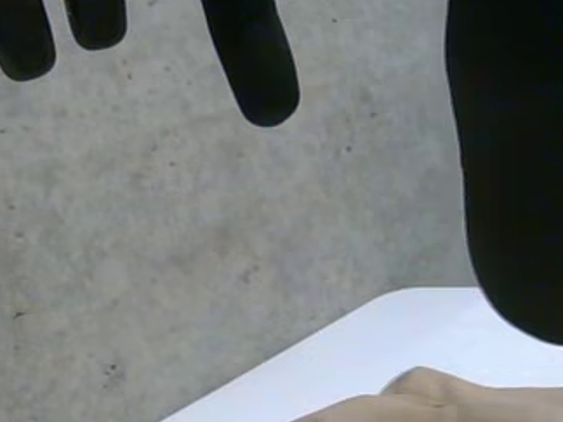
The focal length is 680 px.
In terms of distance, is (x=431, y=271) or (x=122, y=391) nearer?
(x=122, y=391)

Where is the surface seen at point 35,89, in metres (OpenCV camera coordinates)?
(-0.251, -0.124, 0.677)

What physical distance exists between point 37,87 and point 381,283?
1.799ft

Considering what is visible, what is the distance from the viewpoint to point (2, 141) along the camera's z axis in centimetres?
65.0

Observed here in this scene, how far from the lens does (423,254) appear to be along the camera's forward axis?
3.451 feet

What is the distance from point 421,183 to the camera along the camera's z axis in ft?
3.499

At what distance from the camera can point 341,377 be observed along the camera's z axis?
2.358 feet

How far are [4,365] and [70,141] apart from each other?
23.7 cm

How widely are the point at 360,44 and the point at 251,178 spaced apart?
11.50 inches

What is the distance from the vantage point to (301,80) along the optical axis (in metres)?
0.922

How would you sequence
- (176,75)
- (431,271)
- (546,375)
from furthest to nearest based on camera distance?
(431,271) > (176,75) > (546,375)

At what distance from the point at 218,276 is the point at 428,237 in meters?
0.397

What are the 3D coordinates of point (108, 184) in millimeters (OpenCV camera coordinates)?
(-187, -28, 721)

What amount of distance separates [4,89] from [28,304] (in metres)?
0.216

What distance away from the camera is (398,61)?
41.54 inches

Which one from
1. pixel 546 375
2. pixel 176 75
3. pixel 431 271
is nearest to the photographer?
pixel 546 375

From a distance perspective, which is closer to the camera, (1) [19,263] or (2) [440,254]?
(1) [19,263]

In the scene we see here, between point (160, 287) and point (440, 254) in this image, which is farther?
point (440, 254)

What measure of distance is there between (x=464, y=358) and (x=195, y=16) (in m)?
0.489

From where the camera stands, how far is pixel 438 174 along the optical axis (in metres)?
1.094

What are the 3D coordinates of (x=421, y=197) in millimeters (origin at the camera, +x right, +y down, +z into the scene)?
(209, -20, 1064)

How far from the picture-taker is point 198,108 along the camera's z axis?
0.808 m

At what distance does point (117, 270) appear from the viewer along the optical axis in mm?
718
